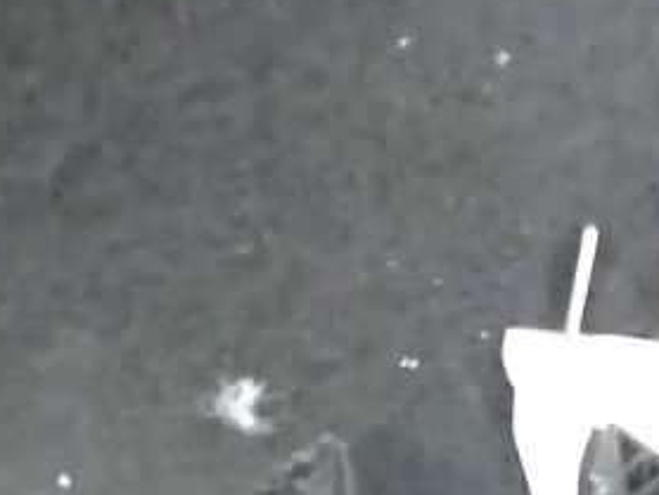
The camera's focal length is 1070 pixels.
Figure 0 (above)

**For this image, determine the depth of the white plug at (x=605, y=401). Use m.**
0.128

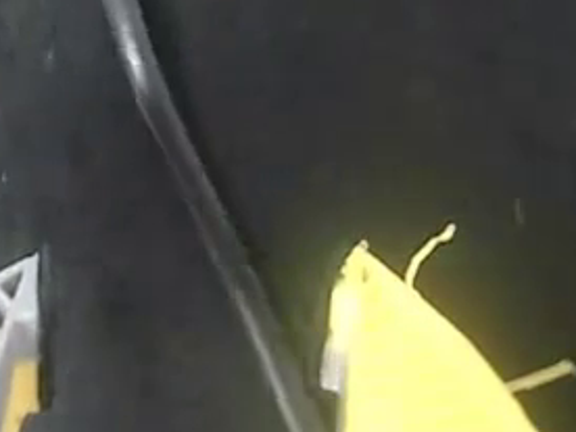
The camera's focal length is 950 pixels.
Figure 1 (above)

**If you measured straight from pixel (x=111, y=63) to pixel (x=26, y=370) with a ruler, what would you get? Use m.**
0.045

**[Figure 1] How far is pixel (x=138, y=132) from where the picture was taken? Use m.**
0.133

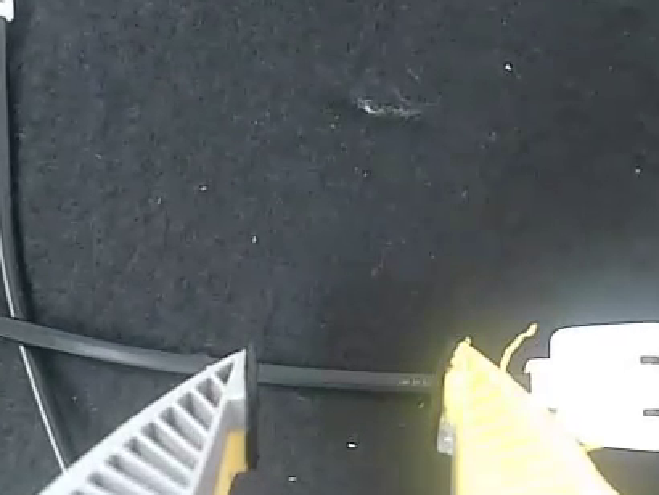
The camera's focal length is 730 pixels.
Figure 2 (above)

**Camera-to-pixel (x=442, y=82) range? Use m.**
0.193

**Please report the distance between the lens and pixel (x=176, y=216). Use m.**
0.178

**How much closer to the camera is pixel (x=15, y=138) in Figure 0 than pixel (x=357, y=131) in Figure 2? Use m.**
0.069

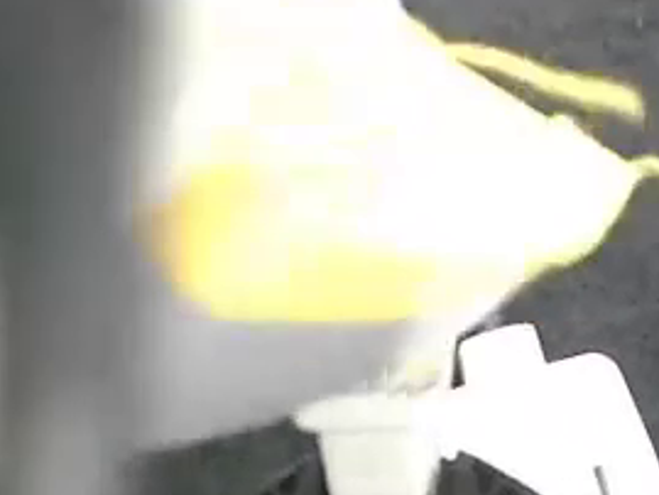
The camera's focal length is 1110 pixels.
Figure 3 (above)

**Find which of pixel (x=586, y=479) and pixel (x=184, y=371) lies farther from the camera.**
pixel (x=586, y=479)

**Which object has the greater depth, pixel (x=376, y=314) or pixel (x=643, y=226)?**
pixel (x=643, y=226)

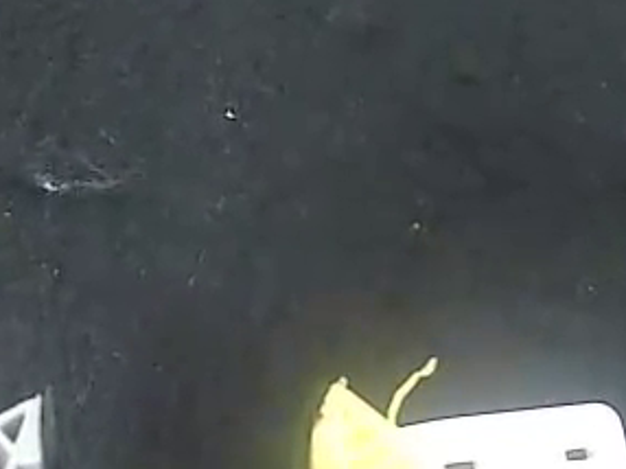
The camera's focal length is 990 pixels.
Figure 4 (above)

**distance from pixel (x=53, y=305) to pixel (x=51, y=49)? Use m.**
0.055

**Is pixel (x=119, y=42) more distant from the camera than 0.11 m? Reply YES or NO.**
YES

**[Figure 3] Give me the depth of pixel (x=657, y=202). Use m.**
0.174

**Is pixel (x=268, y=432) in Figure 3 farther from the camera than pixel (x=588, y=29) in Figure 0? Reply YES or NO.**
YES

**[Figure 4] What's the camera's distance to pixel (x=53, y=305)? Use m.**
0.181

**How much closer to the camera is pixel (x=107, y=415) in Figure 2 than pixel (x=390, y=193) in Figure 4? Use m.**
0.039

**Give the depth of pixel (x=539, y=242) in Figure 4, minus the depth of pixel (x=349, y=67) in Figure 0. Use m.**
0.092

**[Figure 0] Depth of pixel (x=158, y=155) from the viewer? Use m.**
0.120

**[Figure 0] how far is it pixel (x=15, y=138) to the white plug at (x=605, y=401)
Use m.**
0.073

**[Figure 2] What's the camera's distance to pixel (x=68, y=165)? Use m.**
0.178

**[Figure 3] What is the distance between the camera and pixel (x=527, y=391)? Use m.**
0.158

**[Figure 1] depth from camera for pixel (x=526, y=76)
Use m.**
0.146

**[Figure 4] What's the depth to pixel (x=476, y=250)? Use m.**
0.206

